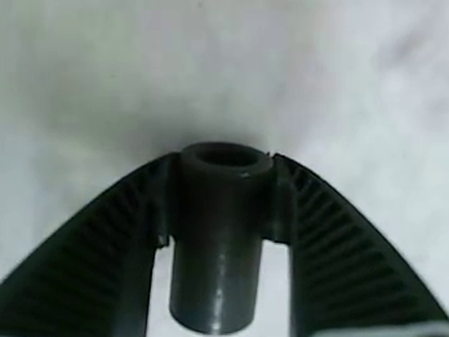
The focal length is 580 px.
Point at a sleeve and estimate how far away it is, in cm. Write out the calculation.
Position in the image: (219, 247)
Endpoints: (230, 143), (230, 333)
Size in pixels = 333 − 143 = 190 px
Real size ≈ 3.9 cm
Distance = focal length × real size / size in pixels = 580 × 3.9 / 190 = 11.9 cm
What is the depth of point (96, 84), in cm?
12.4
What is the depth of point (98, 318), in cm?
8.4
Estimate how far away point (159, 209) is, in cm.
11.2
